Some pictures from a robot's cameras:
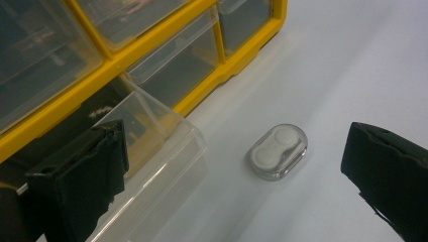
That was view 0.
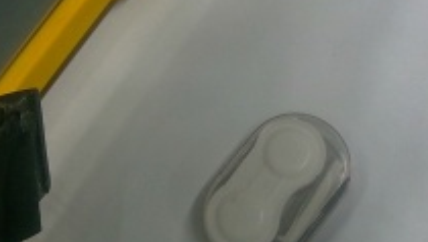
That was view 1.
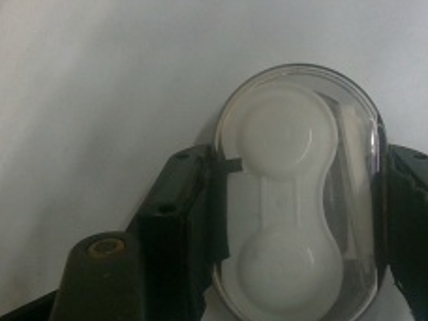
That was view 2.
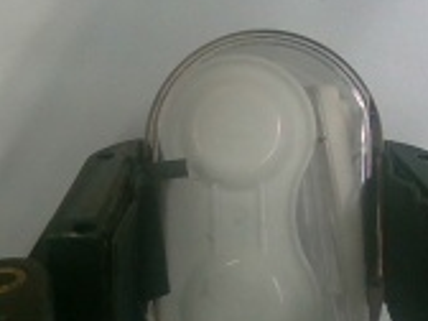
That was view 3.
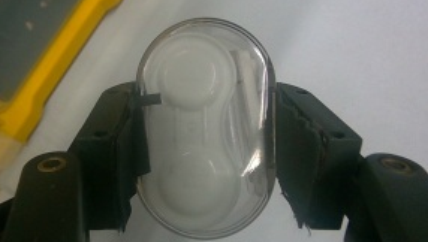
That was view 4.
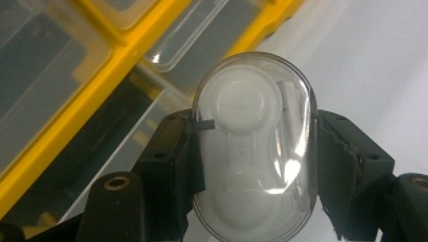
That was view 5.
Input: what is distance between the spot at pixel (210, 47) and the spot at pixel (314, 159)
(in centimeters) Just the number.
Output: 15.4
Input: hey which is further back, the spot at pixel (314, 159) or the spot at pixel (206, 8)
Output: spot at pixel (206, 8)
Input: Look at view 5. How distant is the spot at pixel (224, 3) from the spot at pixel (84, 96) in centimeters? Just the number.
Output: 9.5
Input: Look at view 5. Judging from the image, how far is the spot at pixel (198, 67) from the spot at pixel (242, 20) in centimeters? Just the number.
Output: 5.5
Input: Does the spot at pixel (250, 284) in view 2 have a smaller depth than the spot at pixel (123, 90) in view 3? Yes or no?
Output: Yes.
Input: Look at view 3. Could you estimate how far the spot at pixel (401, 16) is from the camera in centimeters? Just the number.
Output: 14.9
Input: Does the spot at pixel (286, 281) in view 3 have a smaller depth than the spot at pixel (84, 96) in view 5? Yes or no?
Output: Yes.
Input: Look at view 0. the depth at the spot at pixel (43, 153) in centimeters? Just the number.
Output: 17.7
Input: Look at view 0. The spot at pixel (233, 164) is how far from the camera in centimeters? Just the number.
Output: 23.7
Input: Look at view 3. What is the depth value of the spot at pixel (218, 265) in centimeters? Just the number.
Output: 8.1
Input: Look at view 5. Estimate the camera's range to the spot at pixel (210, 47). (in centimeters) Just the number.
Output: 22.1
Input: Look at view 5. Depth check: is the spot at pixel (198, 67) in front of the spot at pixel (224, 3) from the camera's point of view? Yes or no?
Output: No.
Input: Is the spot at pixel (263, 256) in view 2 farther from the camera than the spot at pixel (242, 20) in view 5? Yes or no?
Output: No.
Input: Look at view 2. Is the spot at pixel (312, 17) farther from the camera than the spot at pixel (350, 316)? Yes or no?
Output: Yes.
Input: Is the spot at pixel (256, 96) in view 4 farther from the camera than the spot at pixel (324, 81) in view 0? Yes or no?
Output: No.
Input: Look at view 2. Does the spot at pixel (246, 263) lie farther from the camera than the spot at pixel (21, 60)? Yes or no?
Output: No.
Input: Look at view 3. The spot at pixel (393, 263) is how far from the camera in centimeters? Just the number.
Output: 8.7
